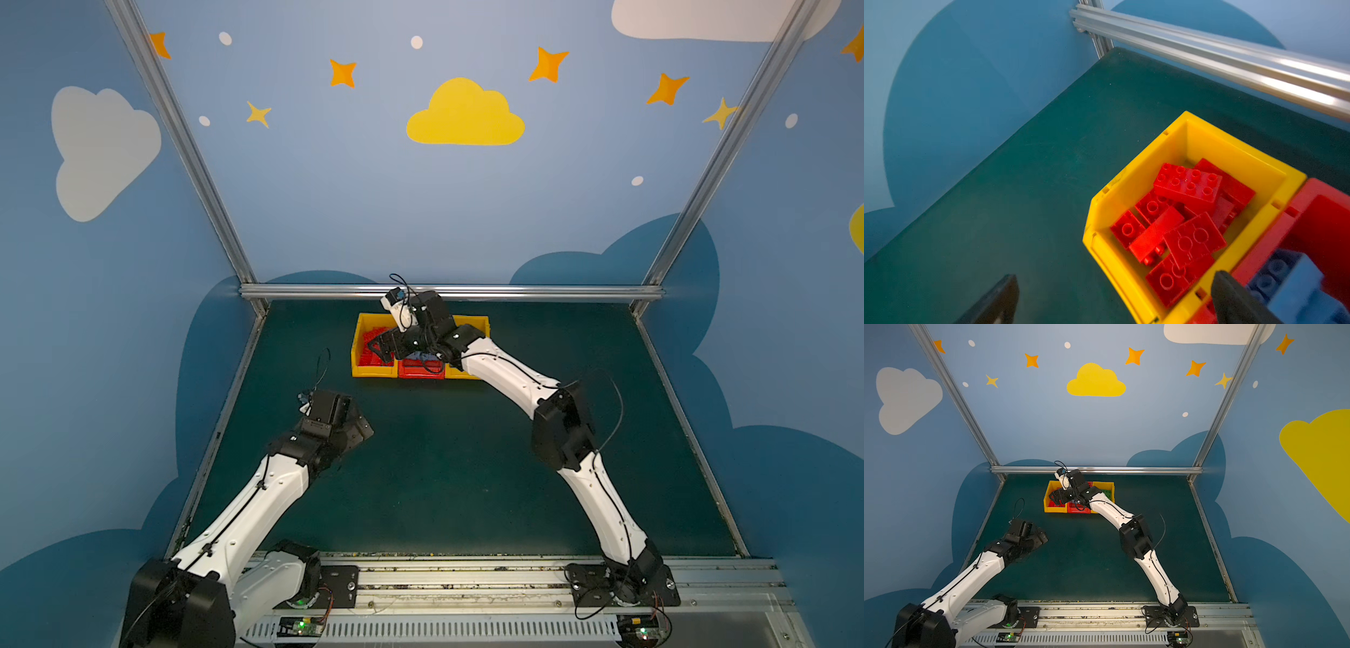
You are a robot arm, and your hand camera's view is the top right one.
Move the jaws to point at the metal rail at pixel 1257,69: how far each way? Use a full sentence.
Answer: The lateral and vertical move bringing the gripper in line with the metal rail at pixel 1257,69 is 178 millimeters right and 78 millimeters up.
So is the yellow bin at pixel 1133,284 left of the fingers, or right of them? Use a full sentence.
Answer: To line up with the yellow bin at pixel 1133,284, the gripper must shift right.
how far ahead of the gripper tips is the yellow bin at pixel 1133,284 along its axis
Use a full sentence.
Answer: The forward distance from the fingertips along the gripper's axis to the yellow bin at pixel 1133,284 is 68 millimeters.
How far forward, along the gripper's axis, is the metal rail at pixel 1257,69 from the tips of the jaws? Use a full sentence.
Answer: To be level with the metal rail at pixel 1257,69, the gripper must still advance 198 millimeters.
